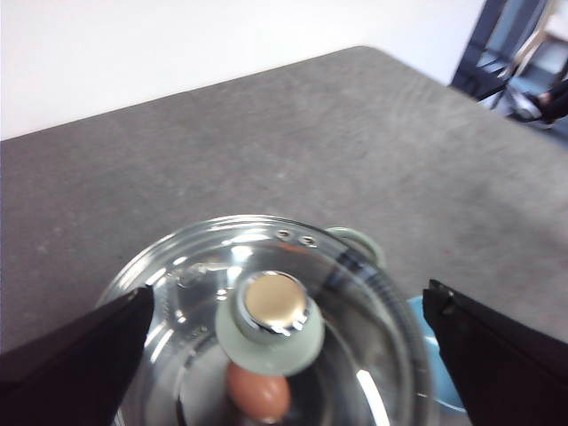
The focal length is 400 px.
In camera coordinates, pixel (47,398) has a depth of 8.2 centimetres.
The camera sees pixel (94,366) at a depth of 9.7 centimetres.
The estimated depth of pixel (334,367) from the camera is 37.7 centimetres.
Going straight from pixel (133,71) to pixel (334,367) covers 56.2 centimetres.
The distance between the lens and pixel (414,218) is 59.8 centimetres.
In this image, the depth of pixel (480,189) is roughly 66.8 centimetres.
